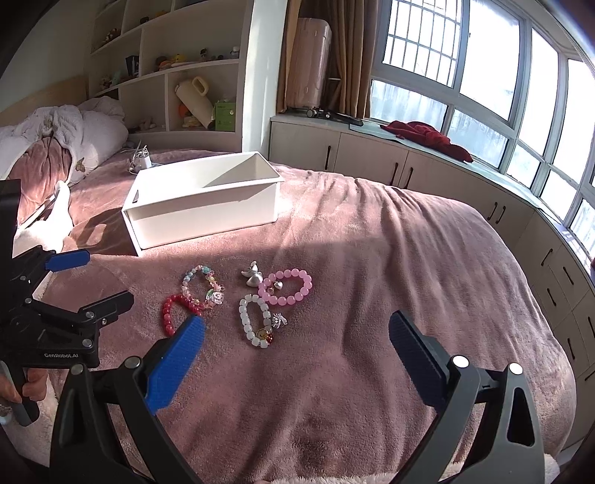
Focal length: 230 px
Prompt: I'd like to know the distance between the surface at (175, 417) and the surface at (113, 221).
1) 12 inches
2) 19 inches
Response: 2

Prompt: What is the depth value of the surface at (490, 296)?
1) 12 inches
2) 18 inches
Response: 1

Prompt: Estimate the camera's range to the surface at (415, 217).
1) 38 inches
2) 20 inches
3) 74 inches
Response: 2

